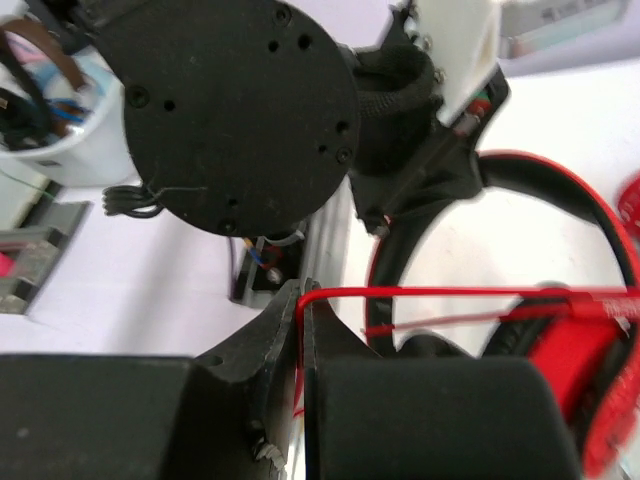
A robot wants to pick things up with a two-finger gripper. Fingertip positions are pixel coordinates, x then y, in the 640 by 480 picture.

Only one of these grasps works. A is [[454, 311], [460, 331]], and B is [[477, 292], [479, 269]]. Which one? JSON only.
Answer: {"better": "A", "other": "misses"}

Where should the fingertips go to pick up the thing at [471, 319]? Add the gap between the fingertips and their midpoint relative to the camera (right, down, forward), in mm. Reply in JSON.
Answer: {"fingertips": [[468, 306], [468, 332]], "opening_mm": 31, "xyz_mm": [163, 81, 429]}

